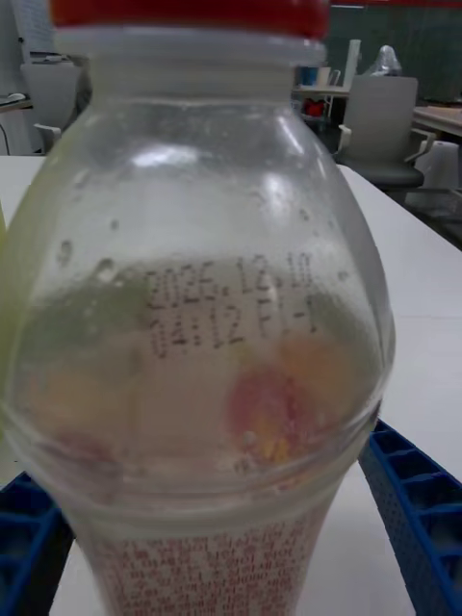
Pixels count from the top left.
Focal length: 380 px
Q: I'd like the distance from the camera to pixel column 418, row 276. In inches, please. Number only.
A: 15.1
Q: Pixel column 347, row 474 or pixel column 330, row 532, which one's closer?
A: pixel column 330, row 532
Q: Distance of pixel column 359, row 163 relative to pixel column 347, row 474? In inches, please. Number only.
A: 102.8
